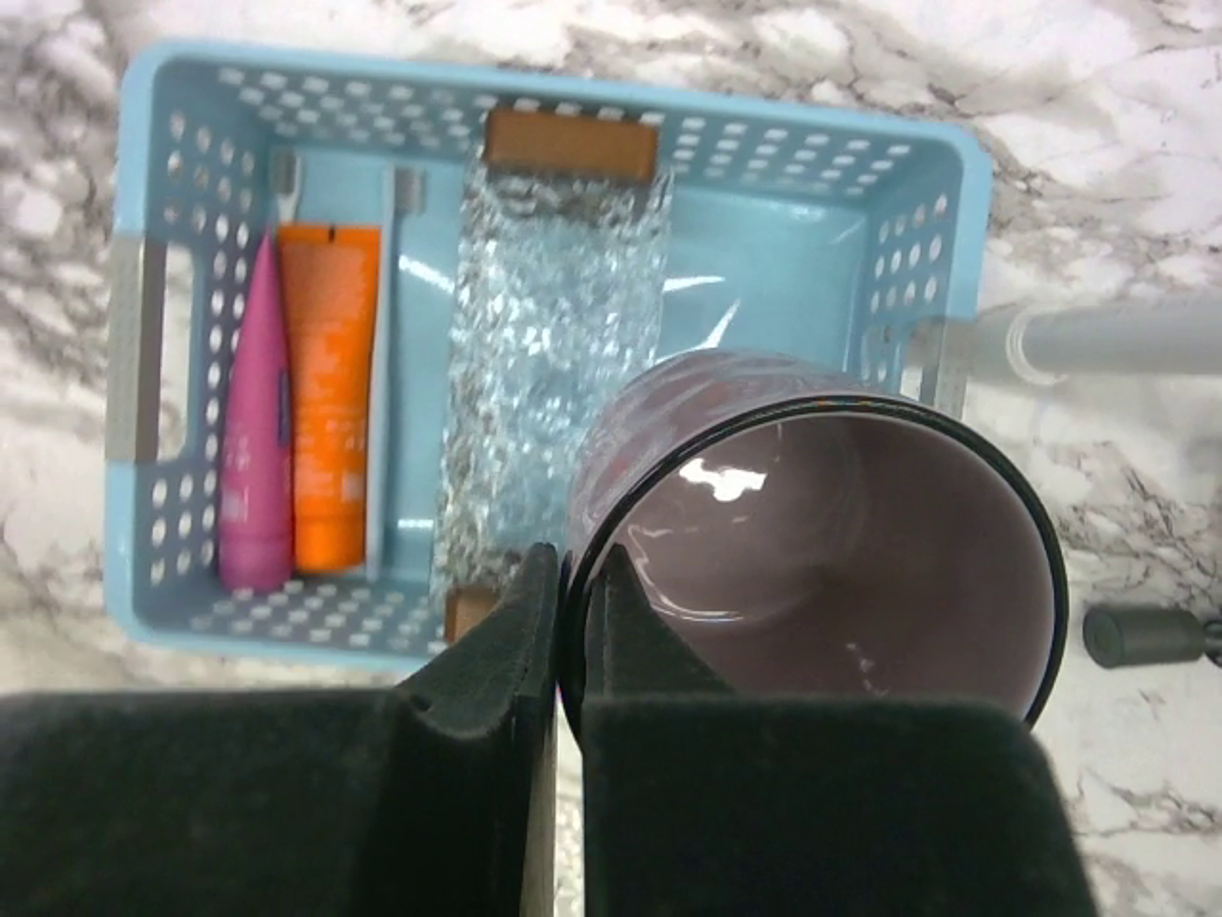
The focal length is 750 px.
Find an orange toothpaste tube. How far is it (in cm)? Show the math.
Pixel: (329, 262)
Endpoints: (328, 226), (328, 570)
Span in pixels = 570 - 226 = 344 px
Physical span ≈ 14.9 cm
Depth = focal length * physical span / span in pixels = 750 * 14.9 / 344 = 32.5 cm
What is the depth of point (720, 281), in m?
0.337
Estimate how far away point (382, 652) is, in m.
0.274
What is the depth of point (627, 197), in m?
0.266
